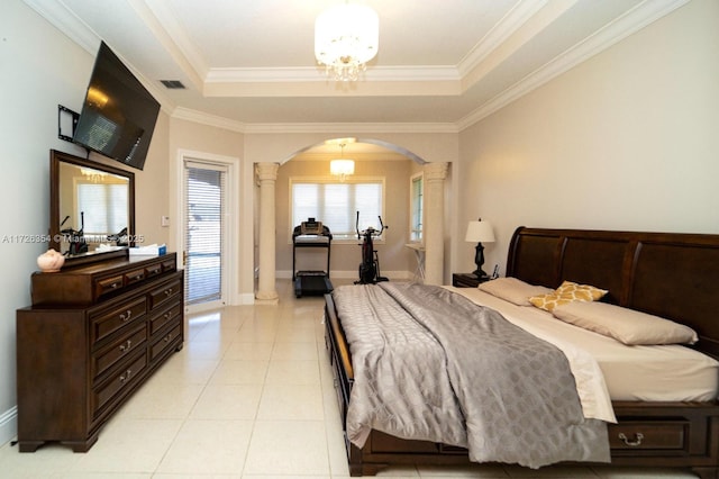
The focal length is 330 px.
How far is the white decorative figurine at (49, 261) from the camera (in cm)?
202.5
